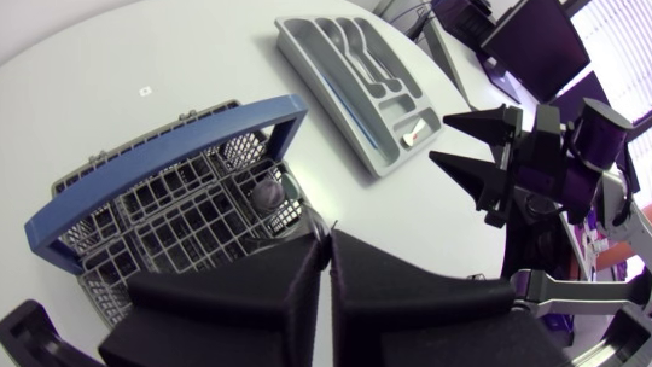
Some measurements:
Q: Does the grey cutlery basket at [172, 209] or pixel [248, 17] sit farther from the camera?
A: Pixel [248, 17].
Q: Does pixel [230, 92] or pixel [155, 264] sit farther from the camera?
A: Pixel [230, 92].
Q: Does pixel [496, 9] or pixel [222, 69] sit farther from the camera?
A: Pixel [496, 9].
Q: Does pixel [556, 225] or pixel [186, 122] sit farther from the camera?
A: Pixel [556, 225].
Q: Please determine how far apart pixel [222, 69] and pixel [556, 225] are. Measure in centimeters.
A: Around 211.5 centimeters.
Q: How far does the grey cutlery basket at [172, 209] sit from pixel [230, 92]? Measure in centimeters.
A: Around 27.2 centimeters.
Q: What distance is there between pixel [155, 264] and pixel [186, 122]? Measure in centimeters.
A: Around 13.6 centimeters.
